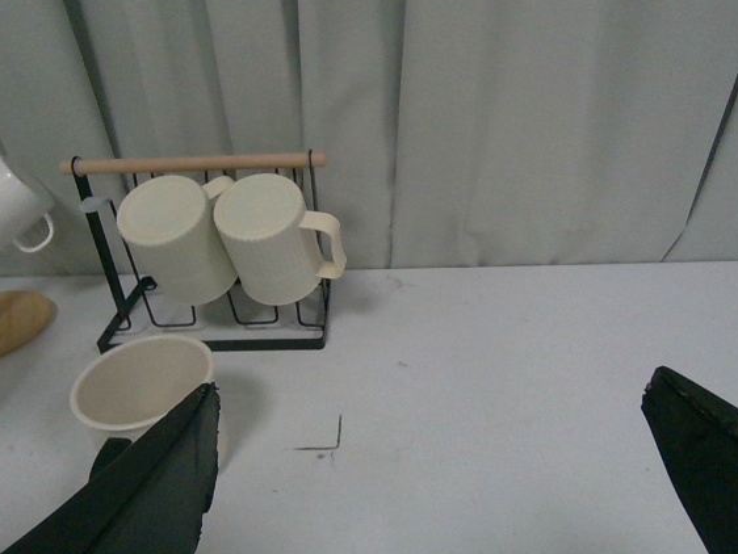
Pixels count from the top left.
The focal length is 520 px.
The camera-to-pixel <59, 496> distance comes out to 38.4 cm.
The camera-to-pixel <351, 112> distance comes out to 51.9 cm.
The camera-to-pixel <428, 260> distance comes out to 63.6 cm.
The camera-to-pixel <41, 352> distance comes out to 52.7 cm.
